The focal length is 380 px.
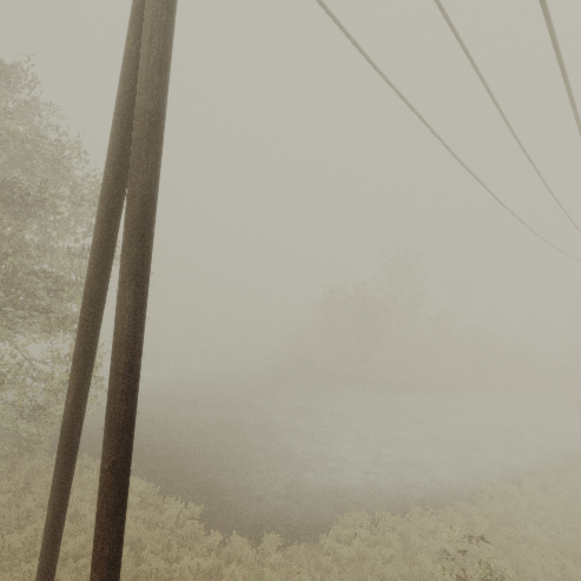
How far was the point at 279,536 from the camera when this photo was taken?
31.9 ft

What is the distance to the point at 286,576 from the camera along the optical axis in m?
8.72

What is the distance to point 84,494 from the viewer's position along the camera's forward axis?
1025 centimetres

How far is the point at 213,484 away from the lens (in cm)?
1230

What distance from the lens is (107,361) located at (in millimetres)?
21604

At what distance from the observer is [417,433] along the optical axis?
2006cm

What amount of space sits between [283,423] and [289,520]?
6.61 m

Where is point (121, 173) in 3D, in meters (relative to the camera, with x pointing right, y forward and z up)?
(-1.61, 3.70, 1.09)

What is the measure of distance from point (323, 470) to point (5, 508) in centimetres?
1026

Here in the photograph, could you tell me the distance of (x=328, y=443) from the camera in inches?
662

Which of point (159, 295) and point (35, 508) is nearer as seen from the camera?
point (35, 508)

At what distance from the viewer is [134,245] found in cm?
304

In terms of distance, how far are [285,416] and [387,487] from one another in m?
6.16

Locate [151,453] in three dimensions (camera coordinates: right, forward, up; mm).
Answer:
(-5108, 13392, -6025)

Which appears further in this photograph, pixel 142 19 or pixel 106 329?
pixel 106 329

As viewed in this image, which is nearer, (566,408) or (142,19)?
(142,19)

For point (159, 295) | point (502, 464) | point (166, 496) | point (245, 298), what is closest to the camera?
point (166, 496)

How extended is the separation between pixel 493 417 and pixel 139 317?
27796mm

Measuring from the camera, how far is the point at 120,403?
310 centimetres

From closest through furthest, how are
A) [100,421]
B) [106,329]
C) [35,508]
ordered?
[35,508], [100,421], [106,329]

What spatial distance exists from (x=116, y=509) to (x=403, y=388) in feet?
86.3

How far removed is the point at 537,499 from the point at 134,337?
17.7 metres
